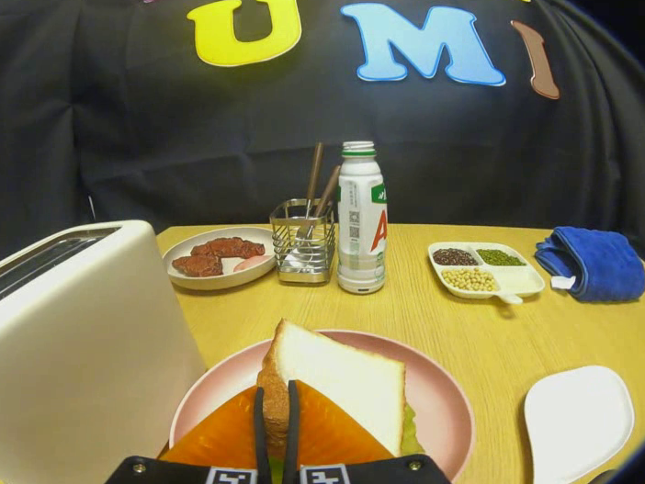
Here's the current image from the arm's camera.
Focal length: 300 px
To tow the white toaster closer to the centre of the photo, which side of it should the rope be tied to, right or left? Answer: Right
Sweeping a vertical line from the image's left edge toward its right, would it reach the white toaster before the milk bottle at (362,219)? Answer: Yes
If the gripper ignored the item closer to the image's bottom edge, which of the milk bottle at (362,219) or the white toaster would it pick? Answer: The milk bottle
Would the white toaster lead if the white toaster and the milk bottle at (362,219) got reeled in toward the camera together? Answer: Yes
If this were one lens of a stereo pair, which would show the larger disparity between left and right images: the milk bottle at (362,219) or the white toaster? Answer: The white toaster
